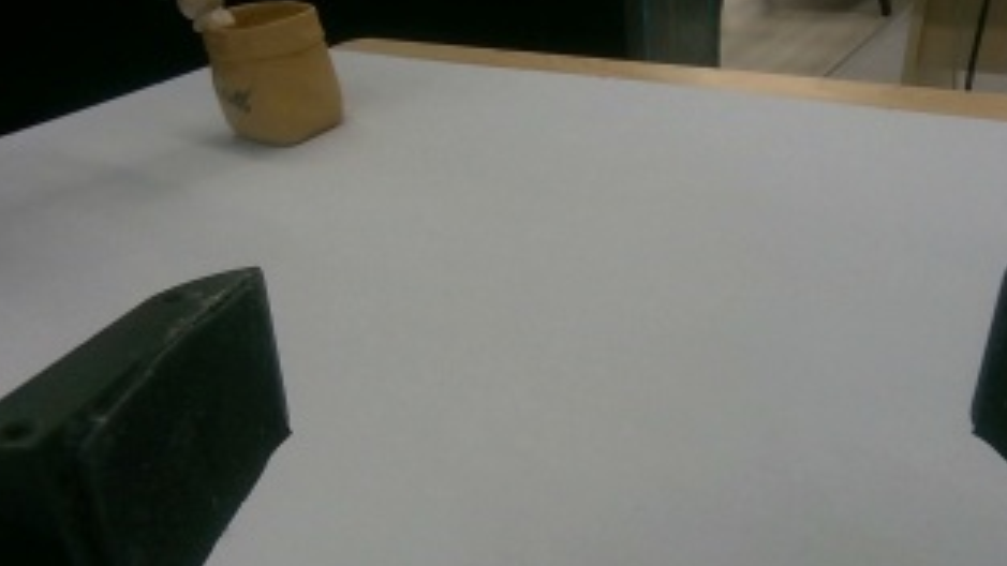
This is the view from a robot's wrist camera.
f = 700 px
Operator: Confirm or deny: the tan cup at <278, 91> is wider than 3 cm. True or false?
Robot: True.
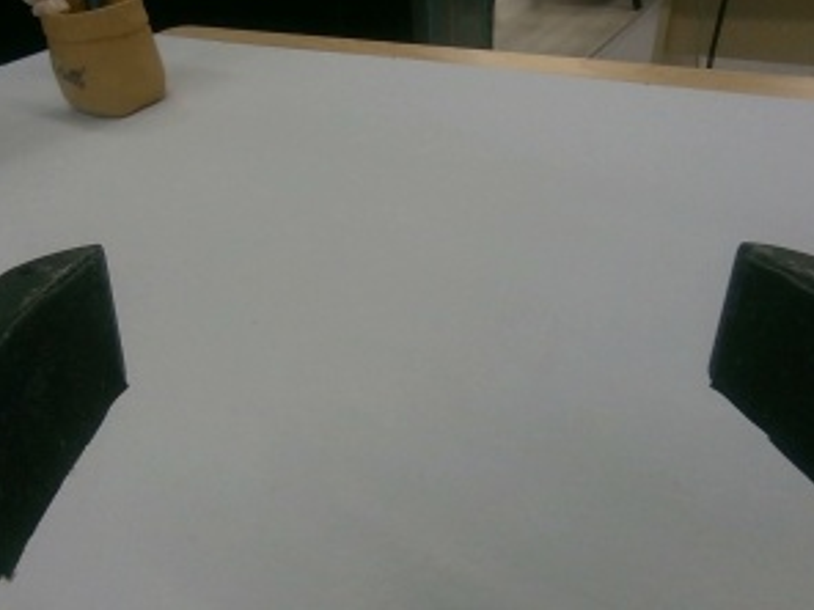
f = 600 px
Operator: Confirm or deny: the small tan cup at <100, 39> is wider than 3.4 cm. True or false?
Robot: True.
